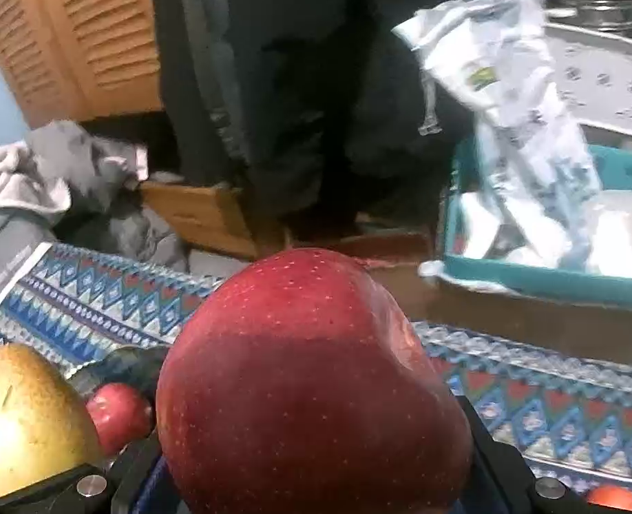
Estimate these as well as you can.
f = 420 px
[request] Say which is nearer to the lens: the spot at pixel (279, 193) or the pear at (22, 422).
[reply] pear at (22, 422)
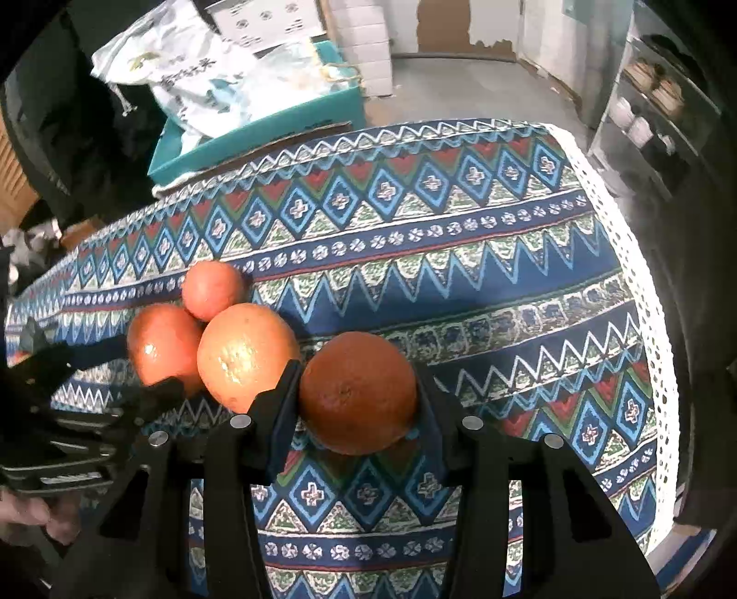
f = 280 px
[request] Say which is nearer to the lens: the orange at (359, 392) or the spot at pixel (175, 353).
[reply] orange at (359, 392)
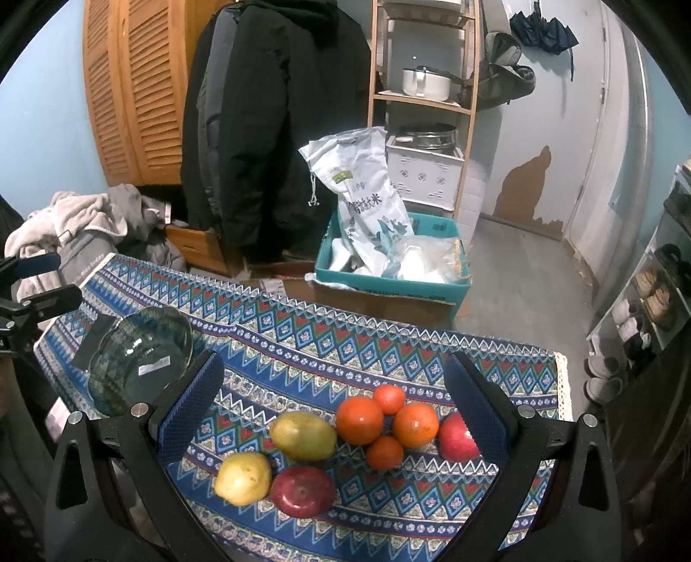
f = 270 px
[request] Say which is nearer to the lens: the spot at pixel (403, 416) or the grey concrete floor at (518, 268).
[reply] spot at pixel (403, 416)
